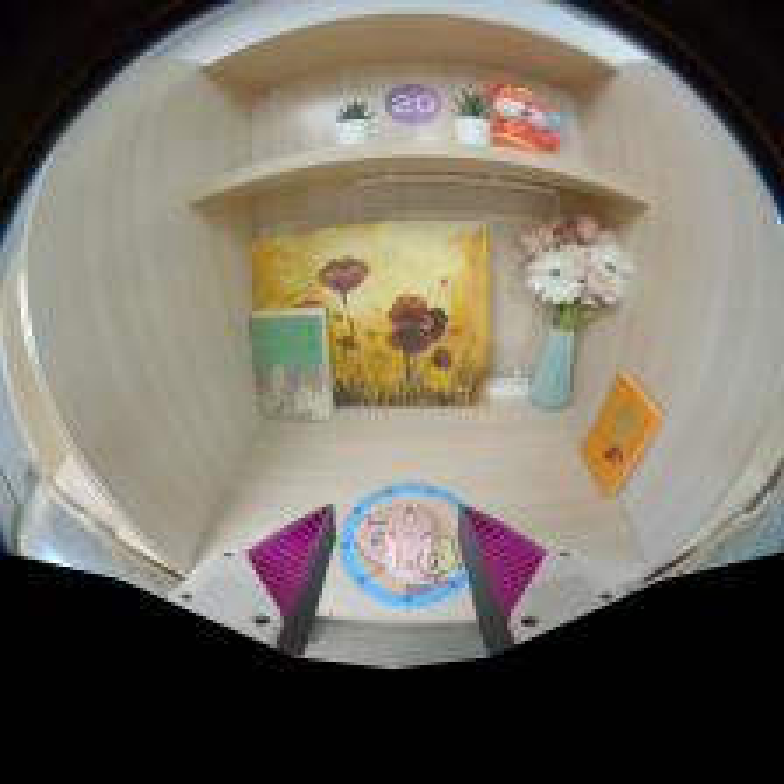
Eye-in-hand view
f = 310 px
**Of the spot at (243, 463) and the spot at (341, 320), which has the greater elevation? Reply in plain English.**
The spot at (341, 320) is higher.

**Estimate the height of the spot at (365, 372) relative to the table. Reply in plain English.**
It's 8.9 cm up.

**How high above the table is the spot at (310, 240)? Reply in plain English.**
It's 37.3 cm up.

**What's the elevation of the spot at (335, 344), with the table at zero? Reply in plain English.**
Its height is 15.0 cm.

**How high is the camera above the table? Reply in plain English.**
The camera is at 42.4 cm.

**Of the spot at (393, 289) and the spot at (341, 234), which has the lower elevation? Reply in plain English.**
It's the spot at (393, 289).

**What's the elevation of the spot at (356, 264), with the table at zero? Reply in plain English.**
It's 31.2 cm up.

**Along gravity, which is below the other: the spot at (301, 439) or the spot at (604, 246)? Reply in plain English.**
The spot at (301, 439) is lower.

